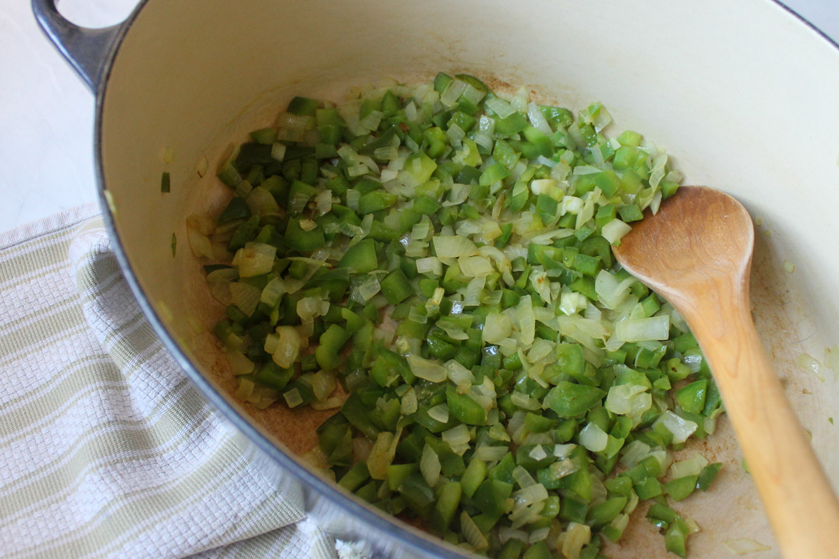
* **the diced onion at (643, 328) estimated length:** 1.9 centimetres
